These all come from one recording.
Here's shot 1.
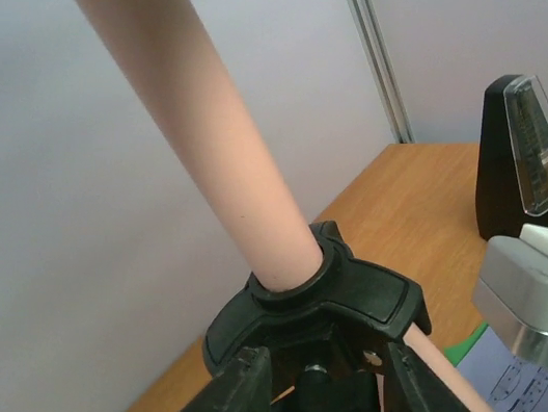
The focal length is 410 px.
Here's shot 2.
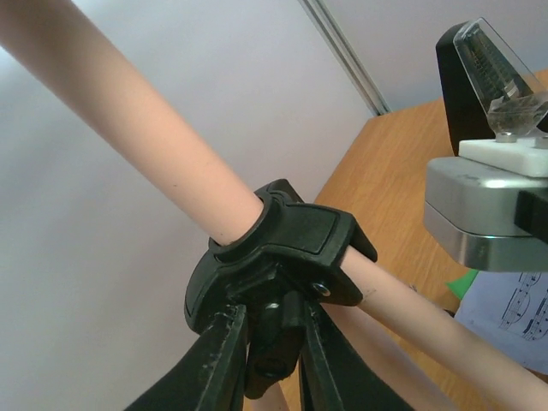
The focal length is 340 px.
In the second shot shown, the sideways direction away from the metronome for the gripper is left.
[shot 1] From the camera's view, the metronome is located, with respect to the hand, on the right.
